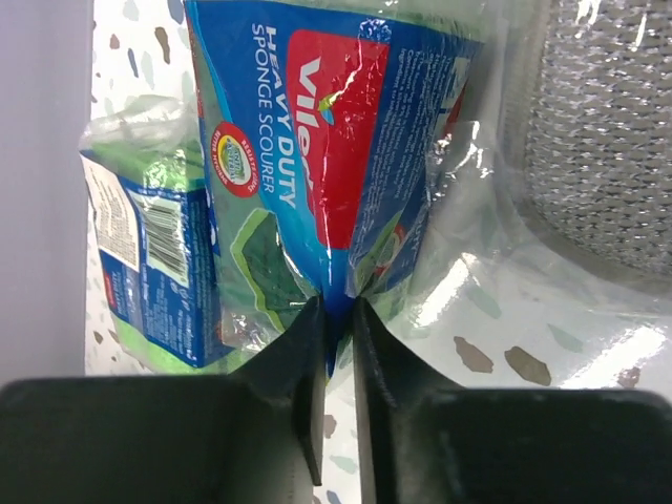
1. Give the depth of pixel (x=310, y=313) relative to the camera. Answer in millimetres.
Depth: 123 millimetres.
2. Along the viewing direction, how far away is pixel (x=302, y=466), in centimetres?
Roughly 6.9 centimetres from the viewpoint.
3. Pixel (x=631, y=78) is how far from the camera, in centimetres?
I'd say 12.1 centimetres.
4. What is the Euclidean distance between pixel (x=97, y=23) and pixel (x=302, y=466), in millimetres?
The distance is about 296 millimetres.
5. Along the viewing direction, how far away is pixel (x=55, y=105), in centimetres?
29.1 centimetres.
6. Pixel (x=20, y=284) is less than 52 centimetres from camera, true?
yes
